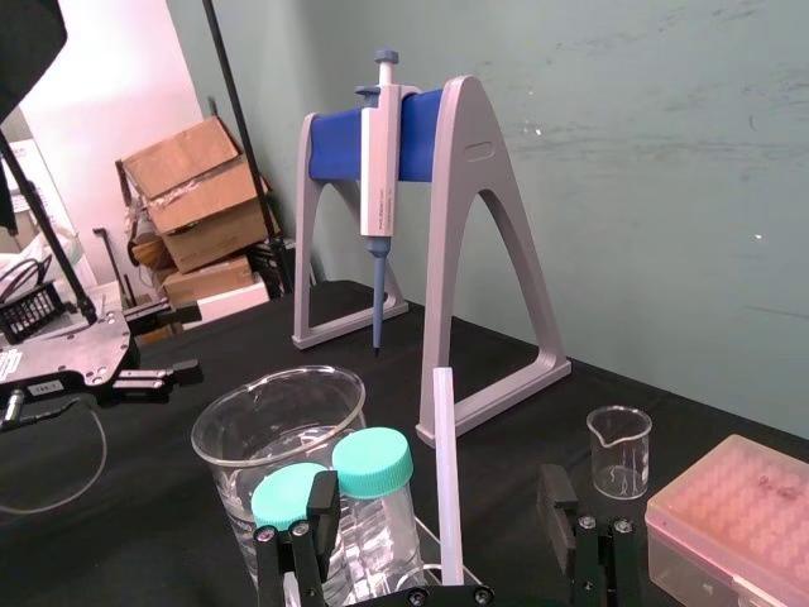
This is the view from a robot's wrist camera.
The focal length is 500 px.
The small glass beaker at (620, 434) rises 50 mm from the table.
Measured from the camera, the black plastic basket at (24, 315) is 1156 mm away.
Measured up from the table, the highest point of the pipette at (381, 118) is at 272 mm.
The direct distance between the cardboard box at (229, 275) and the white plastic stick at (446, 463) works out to 1730 mm.
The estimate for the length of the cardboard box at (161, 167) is 347 mm.
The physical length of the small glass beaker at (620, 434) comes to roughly 60 mm.
